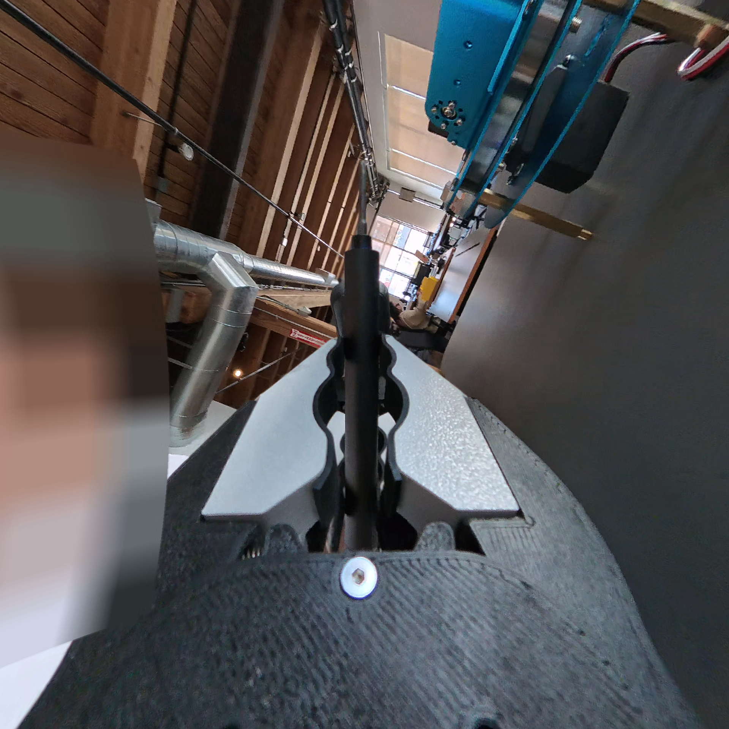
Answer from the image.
> the blue bracket near column 465, row 74 vs pixel column 250, row 668, which is further away
Reply in plain English.
The blue bracket near column 465, row 74, it's more distant.
> What's the additional depth of pixel column 114, row 101 compared with pixel column 393, row 540? Reply in plain English.
Pixel column 114, row 101 sits 180.4 cm further back.
> What depth does the camera see pixel column 667, row 137 at? Reply in plain English.
Around 13.2 cm.
> Which of these two is further from the camera: pixel column 196, row 68, pixel column 311, row 87? Reply in plain English.
Pixel column 311, row 87, by depth.
> Tell me how far into the scene pixel column 655, row 278 sits, measured from the camera. Reply in plain English.
It's 10.8 cm away.
> Between pixel column 667, row 137 and the blue bracket near column 465, row 74, what's the distance? Reply in plain English.
9.1 cm
